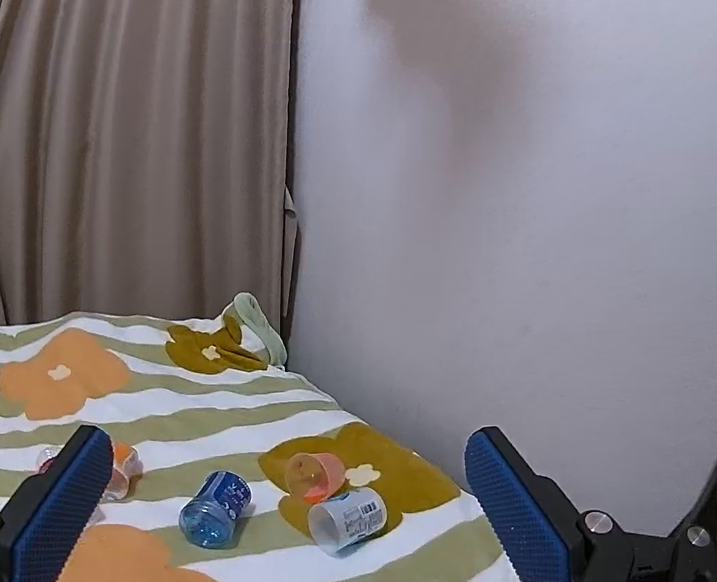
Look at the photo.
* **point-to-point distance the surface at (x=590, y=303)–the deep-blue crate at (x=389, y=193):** Not in the image
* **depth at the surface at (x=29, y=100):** 70.6 centimeters
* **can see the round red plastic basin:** No
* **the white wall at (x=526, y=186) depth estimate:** 66.0 centimeters
